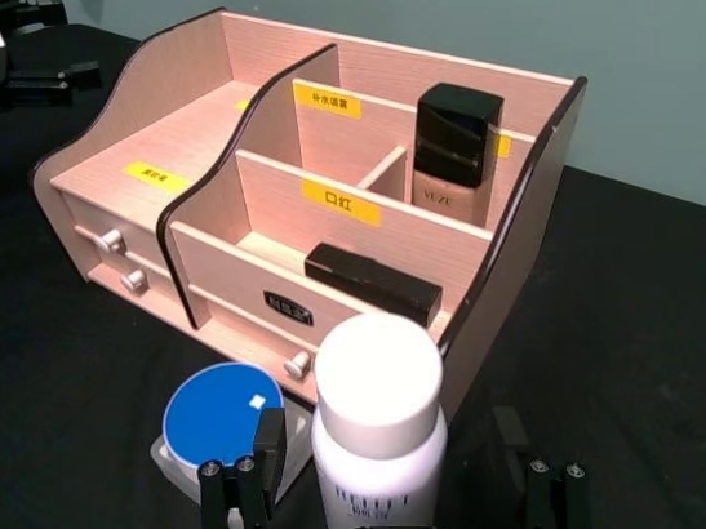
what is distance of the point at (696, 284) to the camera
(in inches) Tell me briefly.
The distance from the camera to the point at (696, 284) is 13.5 inches.
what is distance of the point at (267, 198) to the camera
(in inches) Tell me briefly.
The distance from the camera to the point at (267, 198) is 12.0 inches.
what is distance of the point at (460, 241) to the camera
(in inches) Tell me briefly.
The distance from the camera to the point at (460, 241) is 9.6 inches.
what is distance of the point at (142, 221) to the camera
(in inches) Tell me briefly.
The distance from the camera to the point at (142, 221) is 11.4 inches.
